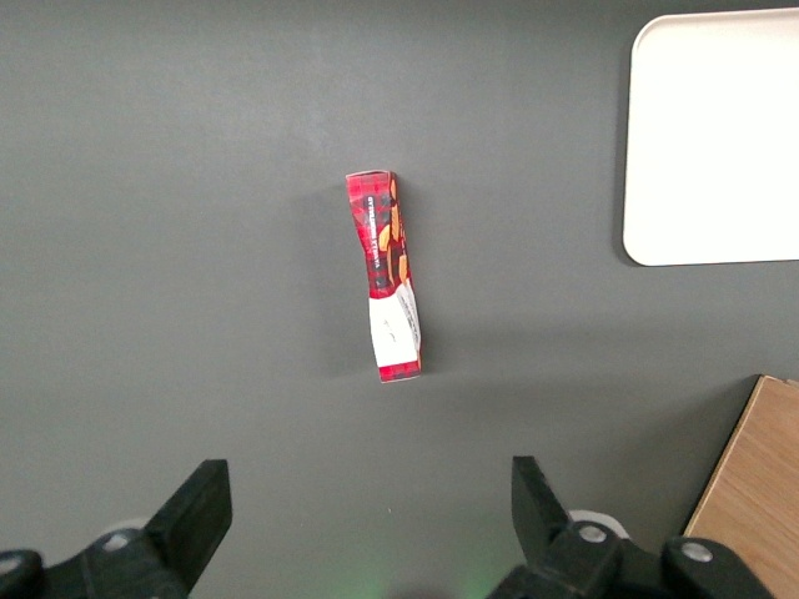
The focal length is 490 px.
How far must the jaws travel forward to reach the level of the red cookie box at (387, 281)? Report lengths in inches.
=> Something like 12.9 in.
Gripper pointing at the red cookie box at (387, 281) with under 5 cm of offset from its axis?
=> yes
